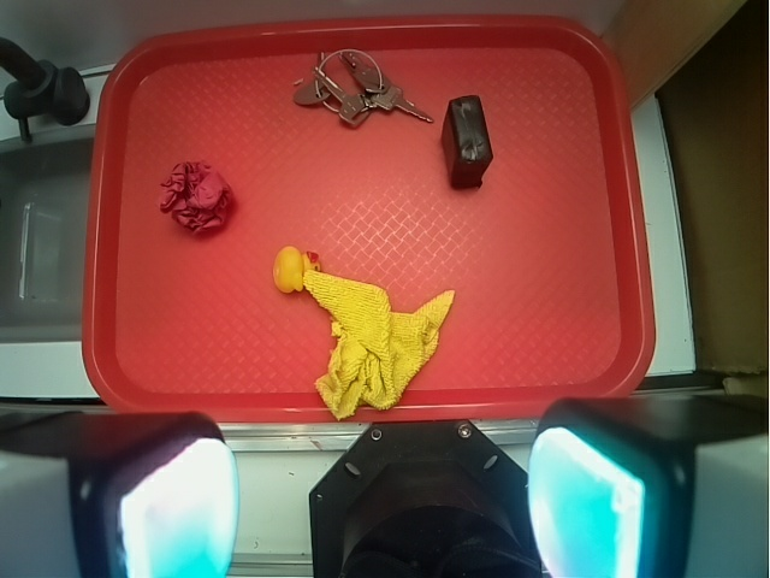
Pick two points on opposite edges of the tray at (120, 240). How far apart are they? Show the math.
Real size ~ 40.3 cm
Edges: (88, 227), (640, 213)
Size in pixels = sqrt((640 - 88)**2 + (227 - 213)**2) = 552 px
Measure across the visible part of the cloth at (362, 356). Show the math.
Real size ~ 8.6 cm
Edges: (350, 415), (377, 287)
Size in pixels = sqrt((377 - 350)**2 + (415 - 287)**2) = 131 px
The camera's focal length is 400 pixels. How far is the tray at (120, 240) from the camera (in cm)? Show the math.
Distance = focal length * real size / size in pixels = 400 * 40.3 / 552 = 29.2 cm
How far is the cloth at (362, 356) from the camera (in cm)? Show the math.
Distance = focal length * real size / size in pixels = 400 * 8.6 / 131 = 26.3 cm
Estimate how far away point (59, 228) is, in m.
0.306
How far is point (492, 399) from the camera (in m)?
0.268
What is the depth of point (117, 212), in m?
0.294
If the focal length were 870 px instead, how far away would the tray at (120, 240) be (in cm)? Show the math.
Distance = focal length * real size / size in pixels = 870 * 40.3 / 552 = 63.5 cm
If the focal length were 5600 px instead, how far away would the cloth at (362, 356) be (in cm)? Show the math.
Distance = focal length * real size / size in pixels = 5600 * 8.6 / 131 = 367.6 cm
